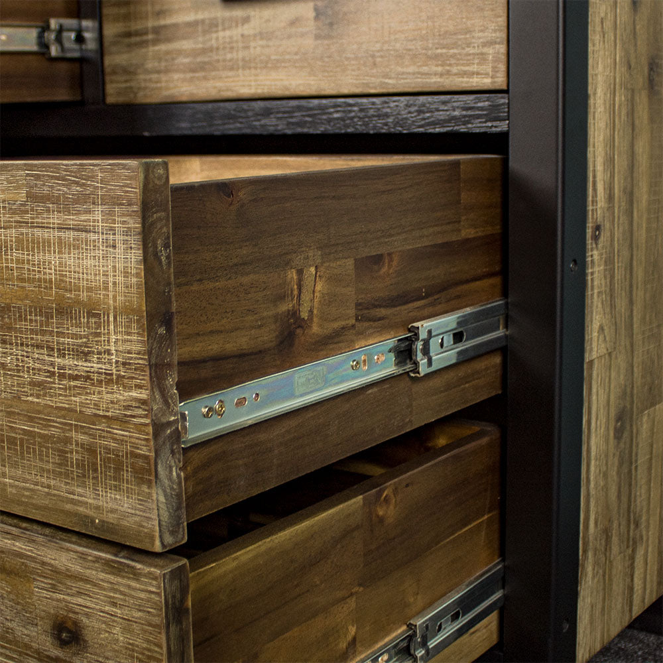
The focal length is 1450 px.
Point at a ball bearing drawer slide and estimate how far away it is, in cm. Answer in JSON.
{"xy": [347, 370], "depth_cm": 127.6}
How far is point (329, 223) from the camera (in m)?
1.246
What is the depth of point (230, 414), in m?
1.155
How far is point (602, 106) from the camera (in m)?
1.525
